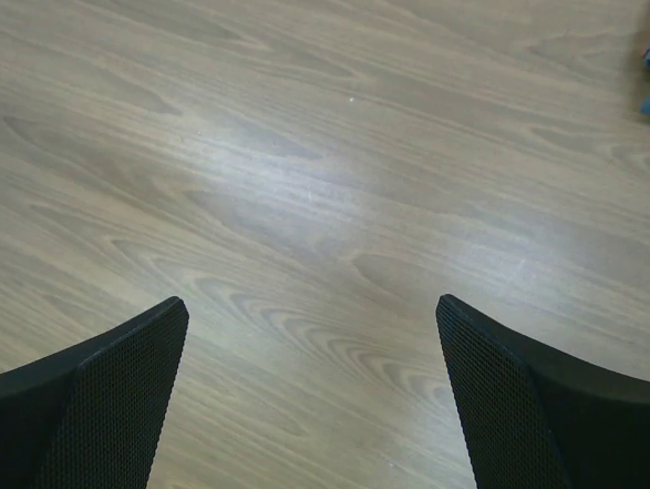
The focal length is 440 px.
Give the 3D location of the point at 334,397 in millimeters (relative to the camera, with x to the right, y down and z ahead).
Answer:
(8, 120, 342)

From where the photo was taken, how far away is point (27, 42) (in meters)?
0.422

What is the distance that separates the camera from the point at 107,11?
0.407 m

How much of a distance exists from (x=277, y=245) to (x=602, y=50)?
0.287 meters

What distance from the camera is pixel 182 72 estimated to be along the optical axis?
1.273 feet

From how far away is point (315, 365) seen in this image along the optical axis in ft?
1.138

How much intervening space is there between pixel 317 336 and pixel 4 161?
346 mm

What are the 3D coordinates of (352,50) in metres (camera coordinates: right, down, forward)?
(0.023, -0.159, 0.359)

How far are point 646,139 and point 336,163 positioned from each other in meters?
0.226

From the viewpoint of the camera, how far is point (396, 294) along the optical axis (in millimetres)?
338

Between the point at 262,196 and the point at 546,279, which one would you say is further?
the point at 262,196

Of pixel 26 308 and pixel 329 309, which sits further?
pixel 26 308

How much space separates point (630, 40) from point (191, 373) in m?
0.427

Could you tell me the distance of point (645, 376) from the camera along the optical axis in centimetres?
30.2

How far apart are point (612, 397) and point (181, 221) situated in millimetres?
359

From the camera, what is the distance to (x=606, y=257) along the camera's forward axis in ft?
1.022

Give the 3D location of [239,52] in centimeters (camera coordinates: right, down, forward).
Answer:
(-7.4, -16.5, 37.8)

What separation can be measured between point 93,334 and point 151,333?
316 millimetres

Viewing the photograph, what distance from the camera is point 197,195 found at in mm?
377

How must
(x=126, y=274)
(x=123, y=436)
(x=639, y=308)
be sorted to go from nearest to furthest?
(x=123, y=436), (x=639, y=308), (x=126, y=274)

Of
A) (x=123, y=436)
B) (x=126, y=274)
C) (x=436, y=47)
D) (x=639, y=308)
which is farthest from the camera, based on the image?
(x=126, y=274)

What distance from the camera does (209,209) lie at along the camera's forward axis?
14.71 inches

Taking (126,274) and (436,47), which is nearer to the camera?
(436,47)
